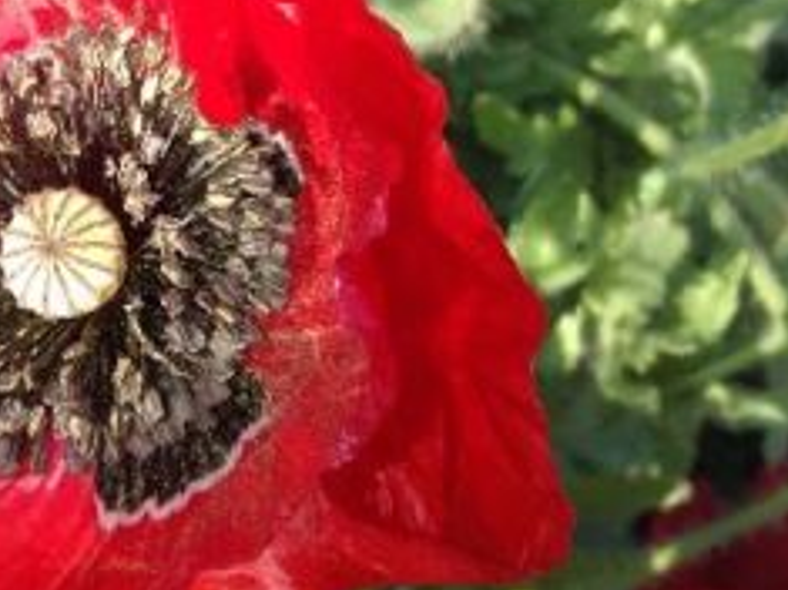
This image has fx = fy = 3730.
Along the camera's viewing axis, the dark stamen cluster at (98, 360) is 23 cm out.
